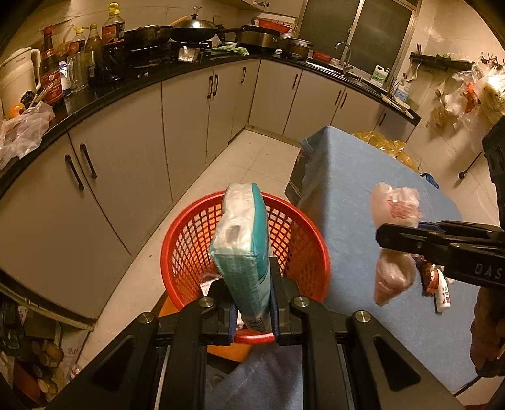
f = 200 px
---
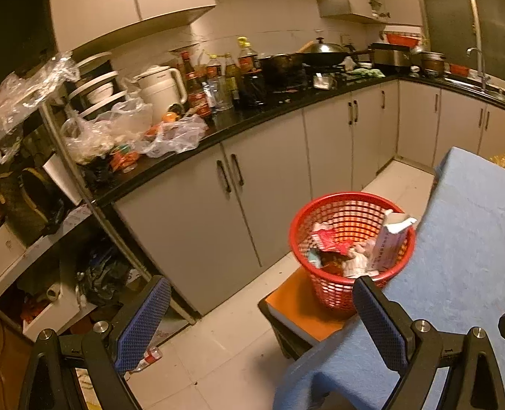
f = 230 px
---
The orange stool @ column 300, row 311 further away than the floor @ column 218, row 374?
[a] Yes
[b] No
[b]
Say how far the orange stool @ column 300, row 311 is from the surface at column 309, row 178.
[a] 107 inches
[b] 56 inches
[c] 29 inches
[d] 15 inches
[c]
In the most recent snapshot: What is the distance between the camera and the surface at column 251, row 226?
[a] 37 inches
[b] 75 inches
[a]
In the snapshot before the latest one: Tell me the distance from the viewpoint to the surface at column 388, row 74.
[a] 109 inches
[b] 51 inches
[b]
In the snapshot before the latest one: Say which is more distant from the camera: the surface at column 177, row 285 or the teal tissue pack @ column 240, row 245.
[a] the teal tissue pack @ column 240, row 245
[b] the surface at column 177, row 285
[b]
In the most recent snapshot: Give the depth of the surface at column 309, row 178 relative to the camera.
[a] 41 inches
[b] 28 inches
[a]
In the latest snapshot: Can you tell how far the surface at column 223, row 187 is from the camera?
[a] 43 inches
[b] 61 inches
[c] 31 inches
[c]
